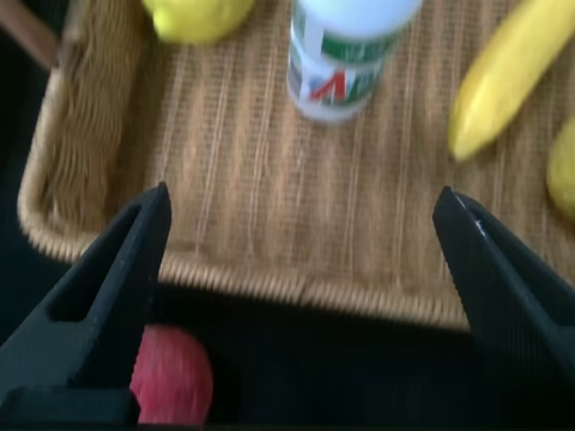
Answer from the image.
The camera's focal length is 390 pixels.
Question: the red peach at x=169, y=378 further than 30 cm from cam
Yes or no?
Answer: No.

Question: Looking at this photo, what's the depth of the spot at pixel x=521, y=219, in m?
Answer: I'd say 0.233 m.

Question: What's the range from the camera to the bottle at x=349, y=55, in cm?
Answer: Roughly 15.8 cm from the viewpoint.

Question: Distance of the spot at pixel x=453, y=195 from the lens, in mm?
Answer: I'd say 118 mm.

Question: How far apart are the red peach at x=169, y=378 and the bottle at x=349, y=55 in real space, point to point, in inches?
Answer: About 6.2 in, straight-line.

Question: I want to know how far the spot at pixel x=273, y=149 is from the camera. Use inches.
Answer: The depth is 9.4 in.

